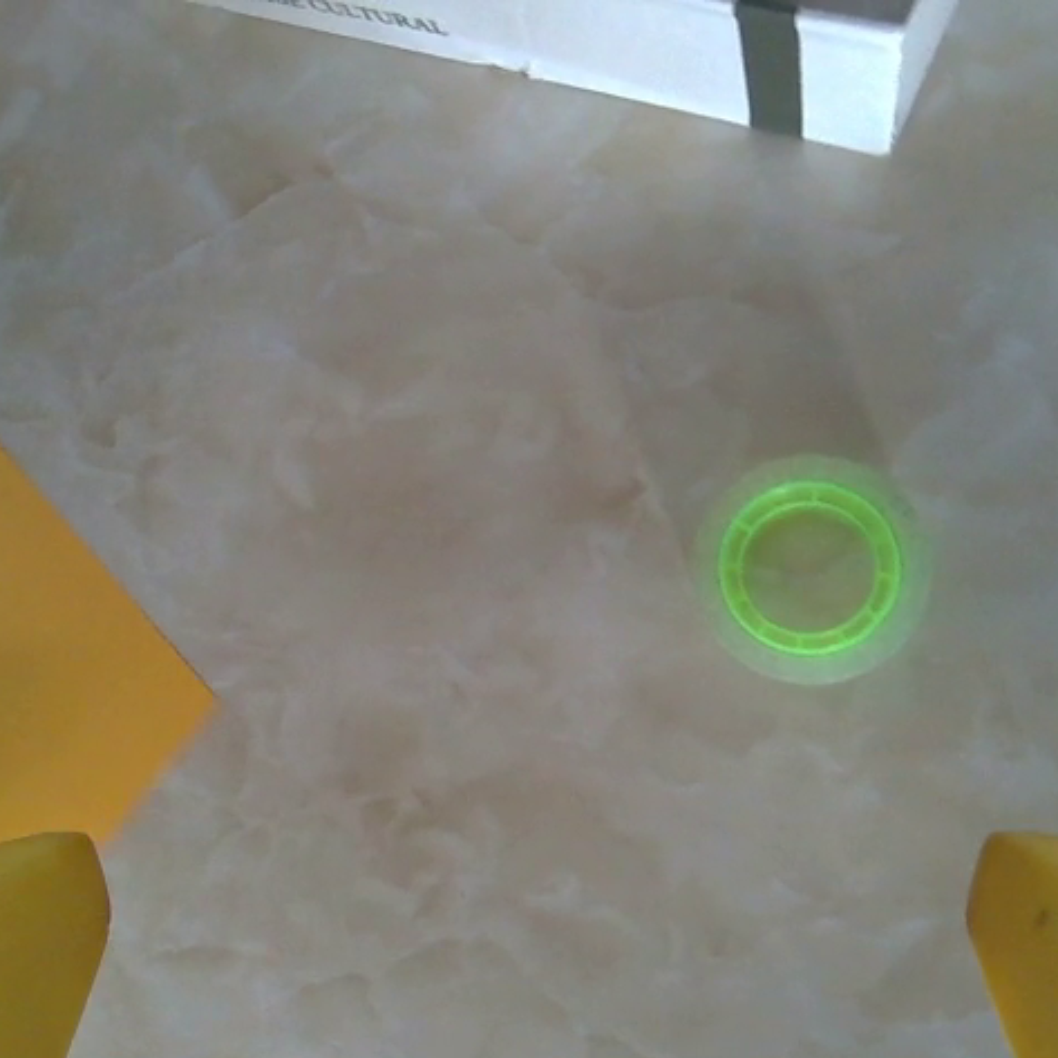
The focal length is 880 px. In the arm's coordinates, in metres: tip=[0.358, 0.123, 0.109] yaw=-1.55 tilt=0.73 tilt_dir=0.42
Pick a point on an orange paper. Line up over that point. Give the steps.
Orange paper: at (5, 698)
Spot straight below the gripper: (692, 809)
Offset right in the picture ≈ -0.192 m
Offset up in the picture ≈ 0.026 m
Picture right, in the arm's axes = (cos(yaw), sin(yaw)) = (cos(-1.55), sin(-1.55)) = (0.021, -1.000)
Picture up, in the arm's axes = (-sin(yaw), cos(yaw)) = (1.000, 0.021)
Move = offset right · picture right + offset up · picture up = -0.192 · (0.021, -1.000) + 0.026 · (1.000, 0.021) = (0.022, 0.193) m
New position = tip + move = (0.358, 0.123) + (0.022, 0.193) = (0.380, 0.316) m
Length of the move = √(0.022² + 0.193²) = 0.194 m
Lined up to begin with (within 0.02 m)? 0.194 ≥ 0.02, so no
